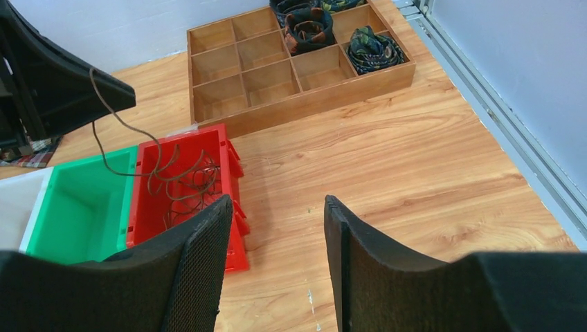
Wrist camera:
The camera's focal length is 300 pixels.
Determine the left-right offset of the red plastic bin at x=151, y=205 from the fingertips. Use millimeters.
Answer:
Maybe 168 millimeters to the left.
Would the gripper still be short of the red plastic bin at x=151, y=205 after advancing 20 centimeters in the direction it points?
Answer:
Nope
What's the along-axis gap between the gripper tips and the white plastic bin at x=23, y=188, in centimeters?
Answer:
Something like 15.5 centimeters.
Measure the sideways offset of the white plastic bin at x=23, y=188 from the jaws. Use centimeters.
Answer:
About 36.4 centimeters to the left.
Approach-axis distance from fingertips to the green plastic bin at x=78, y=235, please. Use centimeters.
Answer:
About 10.2 centimeters, forward only.
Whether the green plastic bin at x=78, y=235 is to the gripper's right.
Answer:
Nope
